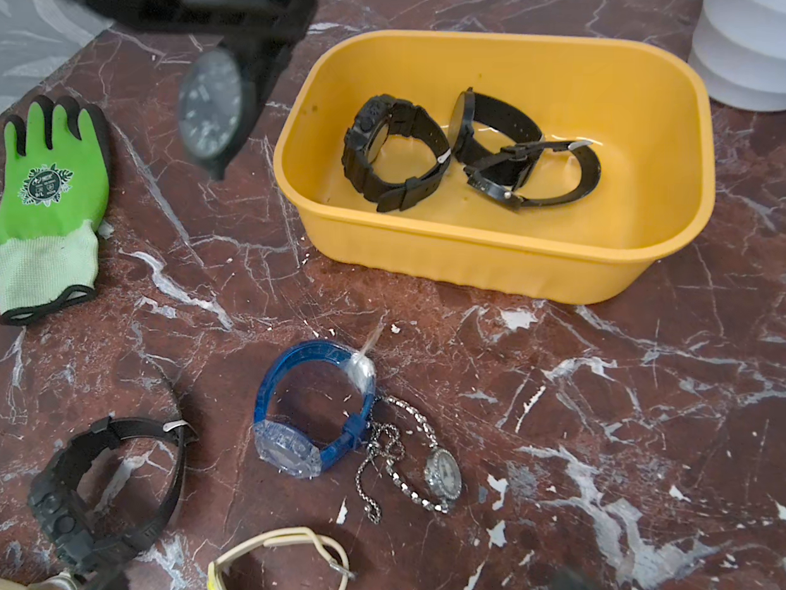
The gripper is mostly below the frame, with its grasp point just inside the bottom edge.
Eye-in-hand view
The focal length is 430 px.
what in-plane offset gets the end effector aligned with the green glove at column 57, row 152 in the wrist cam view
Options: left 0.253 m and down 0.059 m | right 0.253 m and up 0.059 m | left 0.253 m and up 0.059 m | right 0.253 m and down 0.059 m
left 0.253 m and up 0.059 m
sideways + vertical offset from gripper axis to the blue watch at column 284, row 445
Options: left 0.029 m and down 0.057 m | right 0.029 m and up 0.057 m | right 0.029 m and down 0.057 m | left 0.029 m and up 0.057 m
left 0.029 m and down 0.057 m
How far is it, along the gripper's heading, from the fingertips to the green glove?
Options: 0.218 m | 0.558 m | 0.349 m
0.349 m
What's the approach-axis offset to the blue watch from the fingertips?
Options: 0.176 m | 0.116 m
0.116 m
